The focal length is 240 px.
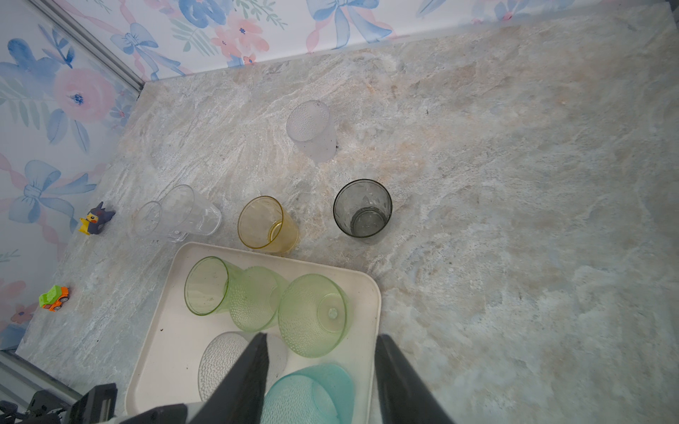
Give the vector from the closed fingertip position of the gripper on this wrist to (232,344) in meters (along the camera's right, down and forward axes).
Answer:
(-0.098, 0.090, 0.173)

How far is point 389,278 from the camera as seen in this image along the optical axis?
0.33 metres

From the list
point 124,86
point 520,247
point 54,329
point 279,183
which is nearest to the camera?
point 520,247

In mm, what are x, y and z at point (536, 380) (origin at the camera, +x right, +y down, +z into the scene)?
(231, 171, 256)

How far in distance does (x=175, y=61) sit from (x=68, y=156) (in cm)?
37.2

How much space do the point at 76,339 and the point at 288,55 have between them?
0.73m

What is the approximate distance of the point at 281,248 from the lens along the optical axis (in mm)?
360

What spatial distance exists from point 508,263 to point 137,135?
85.1cm

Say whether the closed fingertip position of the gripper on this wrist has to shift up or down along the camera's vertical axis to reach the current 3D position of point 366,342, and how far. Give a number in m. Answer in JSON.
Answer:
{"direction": "down", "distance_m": 0.112}

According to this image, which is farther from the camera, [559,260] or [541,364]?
[559,260]

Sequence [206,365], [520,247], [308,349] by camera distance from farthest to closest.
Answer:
[520,247]
[206,365]
[308,349]

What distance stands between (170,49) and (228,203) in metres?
0.47

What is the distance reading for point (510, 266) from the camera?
0.970 ft

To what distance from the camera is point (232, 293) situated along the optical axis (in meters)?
0.31

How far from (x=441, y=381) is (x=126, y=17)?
36.54 inches

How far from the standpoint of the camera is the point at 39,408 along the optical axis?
405 mm

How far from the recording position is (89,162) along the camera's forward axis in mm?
678

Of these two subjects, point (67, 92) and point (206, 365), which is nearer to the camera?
point (206, 365)

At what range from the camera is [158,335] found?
16.37 inches

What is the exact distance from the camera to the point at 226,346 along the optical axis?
0.27m

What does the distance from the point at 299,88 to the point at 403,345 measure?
485 millimetres

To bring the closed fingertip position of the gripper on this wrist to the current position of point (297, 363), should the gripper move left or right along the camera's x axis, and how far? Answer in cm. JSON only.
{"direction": "left", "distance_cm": 3.2}

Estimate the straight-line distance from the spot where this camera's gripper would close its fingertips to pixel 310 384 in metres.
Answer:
0.15

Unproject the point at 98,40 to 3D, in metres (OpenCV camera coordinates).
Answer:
(-0.614, -0.441, 0.657)

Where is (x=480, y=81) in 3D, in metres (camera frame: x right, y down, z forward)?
(0.261, -0.199, 0.390)

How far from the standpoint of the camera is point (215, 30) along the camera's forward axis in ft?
1.85

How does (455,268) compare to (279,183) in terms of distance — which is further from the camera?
(279,183)
